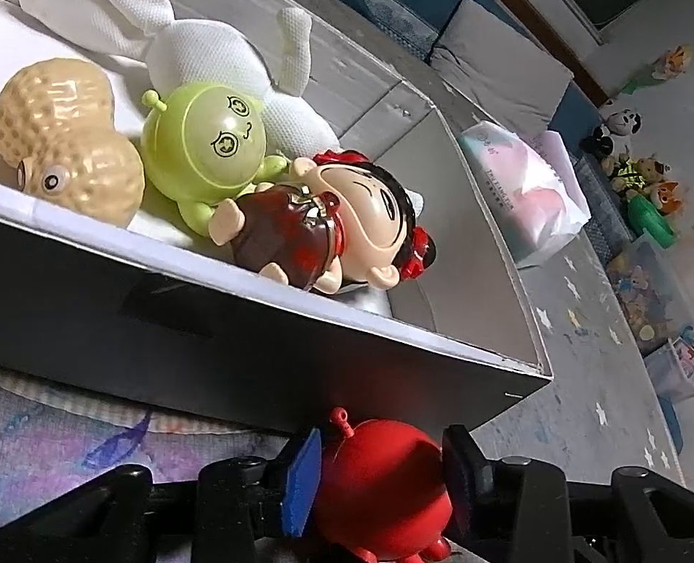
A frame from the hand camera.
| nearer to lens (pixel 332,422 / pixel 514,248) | pixel 332,422 |
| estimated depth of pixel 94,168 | 145 mm |
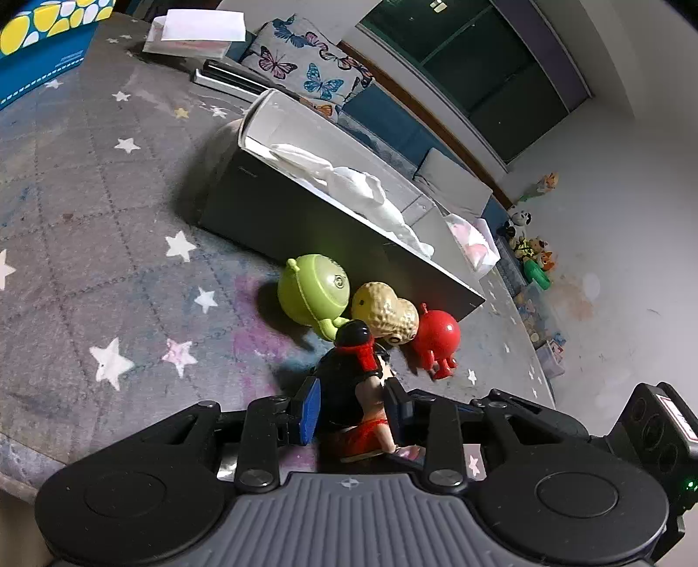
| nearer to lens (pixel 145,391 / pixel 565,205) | pixel 145,391 |
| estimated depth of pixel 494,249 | 574 mm |
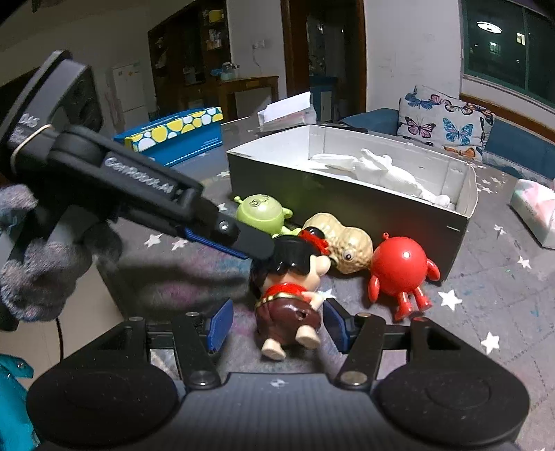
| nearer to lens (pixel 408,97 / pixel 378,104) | pixel 408,97 |
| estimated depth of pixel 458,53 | 1143 mm |
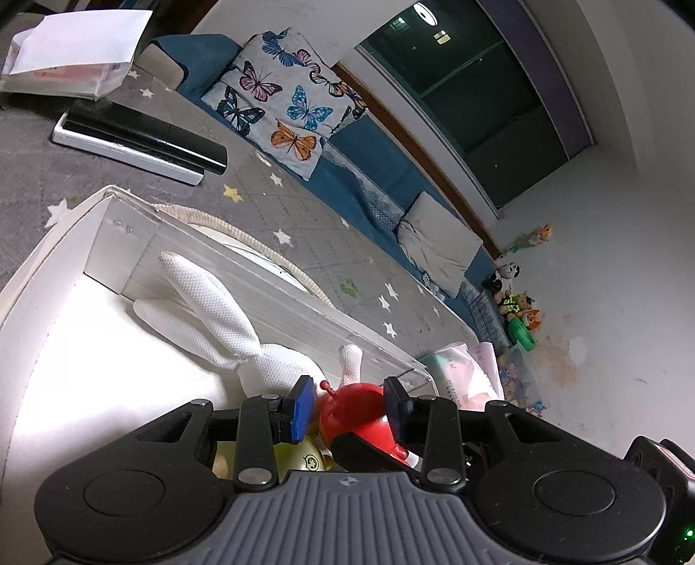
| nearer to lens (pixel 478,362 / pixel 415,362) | pixel 415,362 |
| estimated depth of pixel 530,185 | 2597 mm |
